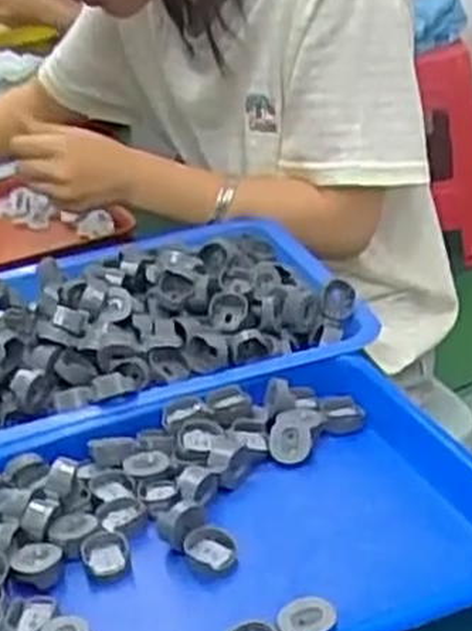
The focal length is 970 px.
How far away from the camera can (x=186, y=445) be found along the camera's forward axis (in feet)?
1.916

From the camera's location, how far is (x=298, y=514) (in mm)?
539

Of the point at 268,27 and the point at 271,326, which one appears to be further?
the point at 268,27

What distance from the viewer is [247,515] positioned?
0.540m

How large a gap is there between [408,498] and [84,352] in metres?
0.246

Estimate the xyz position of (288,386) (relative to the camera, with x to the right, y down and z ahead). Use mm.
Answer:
(34, 46, 631)

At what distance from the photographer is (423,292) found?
3.257 ft

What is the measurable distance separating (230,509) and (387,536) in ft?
0.302

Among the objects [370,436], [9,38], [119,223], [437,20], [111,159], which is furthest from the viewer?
[437,20]

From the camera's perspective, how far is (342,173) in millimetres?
854

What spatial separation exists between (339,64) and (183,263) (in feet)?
0.751

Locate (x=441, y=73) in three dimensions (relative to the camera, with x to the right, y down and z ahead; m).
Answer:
(0.427, -0.497, 2.112)

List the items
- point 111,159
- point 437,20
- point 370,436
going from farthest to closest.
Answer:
point 437,20, point 111,159, point 370,436

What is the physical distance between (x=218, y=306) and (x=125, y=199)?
247mm

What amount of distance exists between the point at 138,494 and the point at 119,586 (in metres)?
0.069

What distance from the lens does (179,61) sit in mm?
958

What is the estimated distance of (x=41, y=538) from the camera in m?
0.525

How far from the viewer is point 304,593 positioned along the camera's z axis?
1.538ft

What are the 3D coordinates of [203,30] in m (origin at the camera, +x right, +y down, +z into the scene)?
(-0.030, -0.261, 0.943)

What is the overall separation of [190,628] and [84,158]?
1.552 ft

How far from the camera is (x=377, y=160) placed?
84.4 centimetres

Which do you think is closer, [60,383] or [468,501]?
[468,501]

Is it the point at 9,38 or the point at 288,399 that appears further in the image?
the point at 9,38
